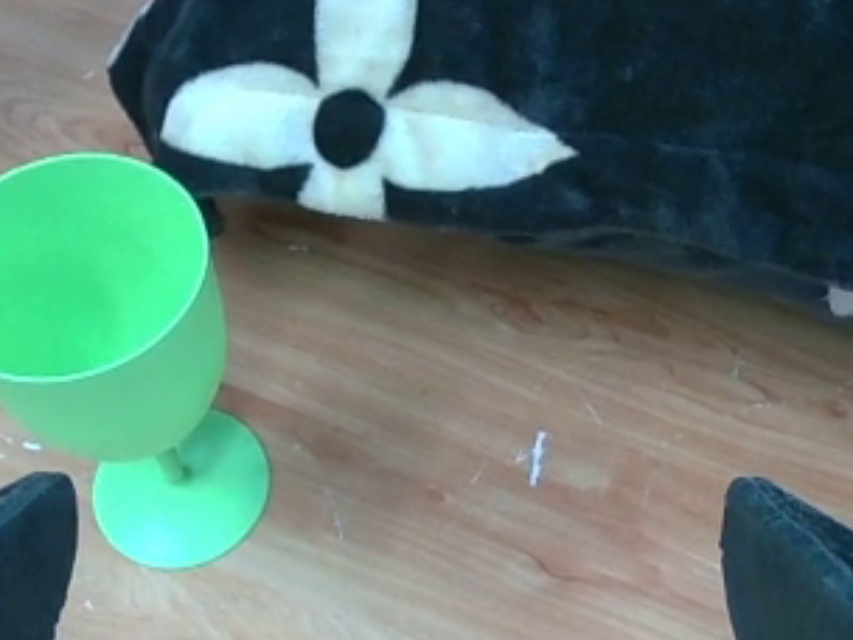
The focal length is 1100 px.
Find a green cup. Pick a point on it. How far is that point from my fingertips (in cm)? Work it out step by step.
Where the fingertips would meet: at (393, 507), depth ≈ 14.9 cm
Green cup: at (71, 284), depth ≈ 36.9 cm
Forward = object depth - fingertip depth = 36.9 - 14.9 = 22.0 cm
Right of the fingertips ≈ -11.8 cm
Down from the fingertips ≈ -4.6 cm
Straight-line distance = sqrt(forward^2 + right^2 + down^2) = sqrt(22.0^2 + (-11.8)^2 + (-4.6)^2) = 25.4 cm
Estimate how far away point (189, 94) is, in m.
0.41
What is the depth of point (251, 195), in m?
0.40
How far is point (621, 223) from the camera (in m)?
0.39
